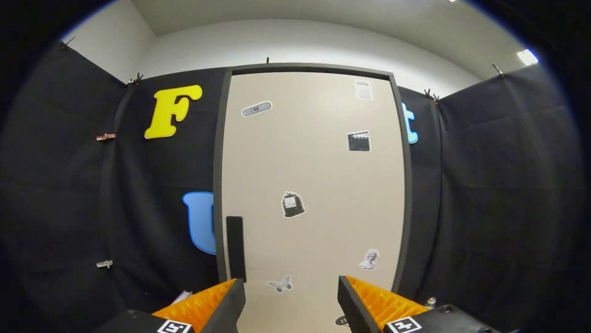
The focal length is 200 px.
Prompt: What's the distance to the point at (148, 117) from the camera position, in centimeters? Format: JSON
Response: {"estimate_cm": 80.4}

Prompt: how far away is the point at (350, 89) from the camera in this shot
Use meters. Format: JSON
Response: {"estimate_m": 0.393}

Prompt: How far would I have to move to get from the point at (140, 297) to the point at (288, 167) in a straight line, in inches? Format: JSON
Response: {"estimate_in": 43.4}

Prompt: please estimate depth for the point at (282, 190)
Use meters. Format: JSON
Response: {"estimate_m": 0.359}

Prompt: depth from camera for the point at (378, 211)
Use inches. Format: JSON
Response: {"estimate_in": 13.9}

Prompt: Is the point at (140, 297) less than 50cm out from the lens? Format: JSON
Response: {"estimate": false}

